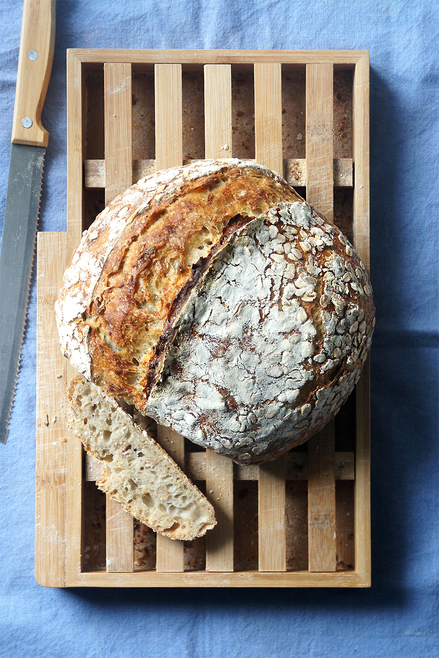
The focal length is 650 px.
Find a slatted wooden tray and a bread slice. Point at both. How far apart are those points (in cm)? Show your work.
Slatted wooden tray: pixel (103, 164), depth ≈ 50.0 cm
Bread slice: pixel (137, 467), depth ≈ 49.3 cm
Difference in the image plane ≈ 23.4 cm
Depth difference = 50.0 - 49.3 = 0.7 cm
Straight-line distance = sqrt(difference in the image plane^2 + depth difference^2) = sqrt(23.4^2 + 0.7^2) = 23.4 cm
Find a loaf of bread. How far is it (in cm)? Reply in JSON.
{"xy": [219, 307], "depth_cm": 40.2}
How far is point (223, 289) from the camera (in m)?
0.40
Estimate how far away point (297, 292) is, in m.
0.41
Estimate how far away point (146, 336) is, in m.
0.41
